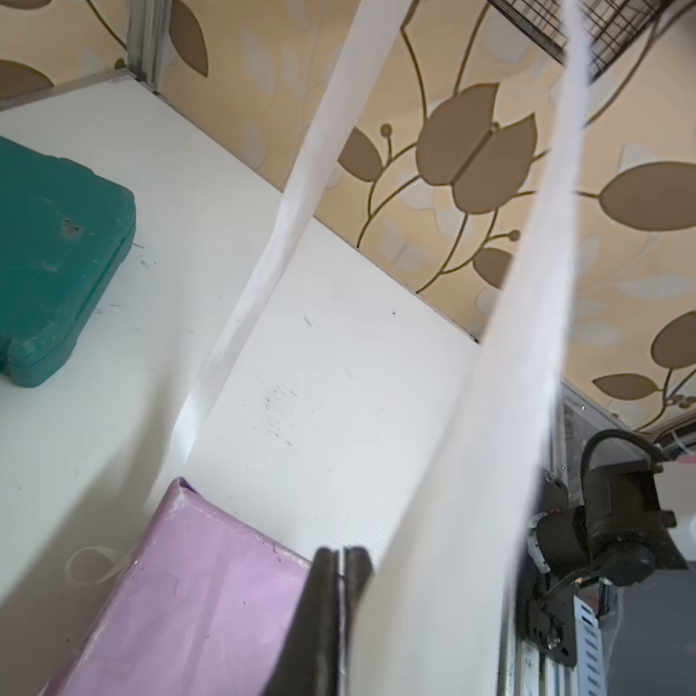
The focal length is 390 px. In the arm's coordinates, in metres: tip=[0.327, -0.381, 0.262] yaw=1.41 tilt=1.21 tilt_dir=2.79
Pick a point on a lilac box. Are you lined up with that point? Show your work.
Lilac box: at (187, 634)
Spot straight below the gripper: (342, 566)
Offset right in the image ≈ -0.009 m
Offset up in the image ≈ 0.000 m
Image right, in the arm's axes = (cos(yaw), sin(yaw)) = (cos(1.41), sin(1.41)) = (0.160, 0.987)
Image up, in the arm's axes = (-sin(yaw), cos(yaw)) = (-0.987, 0.160)
Move = offset right × image right + offset up × image up = -0.009 × (0.160, 0.987) + 0.000 × (-0.987, 0.160) = (-0.001, -0.009) m
Target = tip + move = (0.327, -0.381) + (-0.001, -0.009) = (0.326, -0.390) m
Distance to move = √((-0.001)² + (-0.009)²) = 0.009 m
Lined up (within 0.02 m)? 0.009 < 0.02, so yes
